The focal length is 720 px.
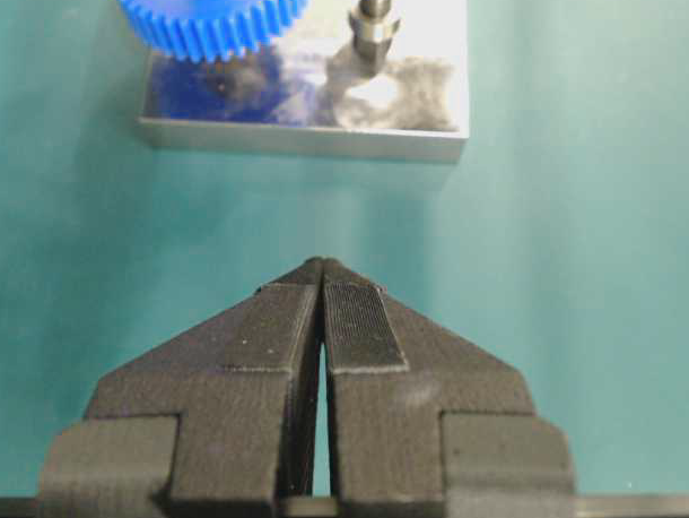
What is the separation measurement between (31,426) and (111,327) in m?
0.051

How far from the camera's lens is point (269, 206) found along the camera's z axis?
33.2 cm

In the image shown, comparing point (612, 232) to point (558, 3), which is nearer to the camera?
point (612, 232)

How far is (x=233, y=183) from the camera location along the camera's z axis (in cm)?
33.6

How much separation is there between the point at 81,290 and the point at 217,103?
0.103m

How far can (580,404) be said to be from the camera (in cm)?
30.2

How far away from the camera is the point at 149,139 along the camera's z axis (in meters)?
0.336

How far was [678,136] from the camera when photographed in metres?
0.350

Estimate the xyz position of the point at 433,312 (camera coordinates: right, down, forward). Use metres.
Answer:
(0.039, 0.023, 0.315)

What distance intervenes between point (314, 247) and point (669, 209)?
166 mm

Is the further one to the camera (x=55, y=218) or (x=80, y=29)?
(x=80, y=29)

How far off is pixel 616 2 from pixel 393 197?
0.547 feet

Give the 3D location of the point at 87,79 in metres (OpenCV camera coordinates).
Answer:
(-0.128, -0.089, 0.356)

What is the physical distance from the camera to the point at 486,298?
12.52 inches

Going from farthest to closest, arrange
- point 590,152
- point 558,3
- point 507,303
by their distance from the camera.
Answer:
point 558,3 > point 590,152 > point 507,303

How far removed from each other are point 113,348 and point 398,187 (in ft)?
0.481

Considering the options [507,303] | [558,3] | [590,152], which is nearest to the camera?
[507,303]

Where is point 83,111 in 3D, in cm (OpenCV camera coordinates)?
(-12.8, -7.2, 34.9)

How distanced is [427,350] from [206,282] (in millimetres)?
235

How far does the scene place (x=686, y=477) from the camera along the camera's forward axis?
0.292 m

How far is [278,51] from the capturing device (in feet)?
1.105

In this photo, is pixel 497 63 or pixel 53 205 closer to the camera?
pixel 53 205

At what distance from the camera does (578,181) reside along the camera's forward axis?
0.340m
